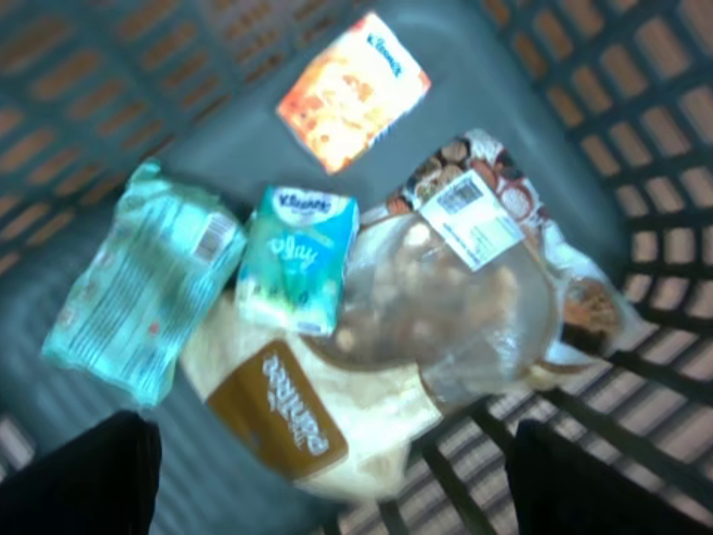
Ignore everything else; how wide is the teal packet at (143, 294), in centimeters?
6.7

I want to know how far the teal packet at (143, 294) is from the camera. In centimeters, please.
26.5

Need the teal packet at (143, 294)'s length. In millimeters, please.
115

